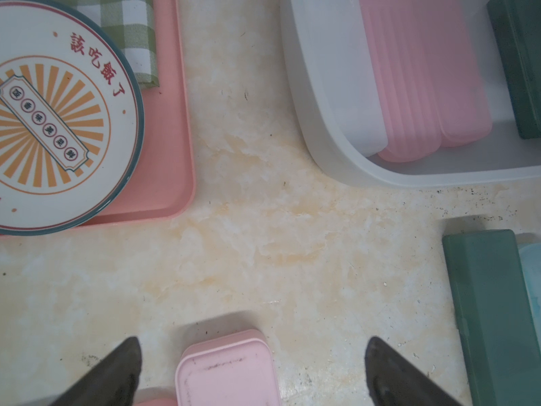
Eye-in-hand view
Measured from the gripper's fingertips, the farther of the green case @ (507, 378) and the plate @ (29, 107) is the green case.
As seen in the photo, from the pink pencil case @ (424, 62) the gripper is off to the left.
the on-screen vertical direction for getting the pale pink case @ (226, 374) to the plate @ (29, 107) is up
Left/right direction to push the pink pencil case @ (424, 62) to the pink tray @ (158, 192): left.
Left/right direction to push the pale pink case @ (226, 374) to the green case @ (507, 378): right.
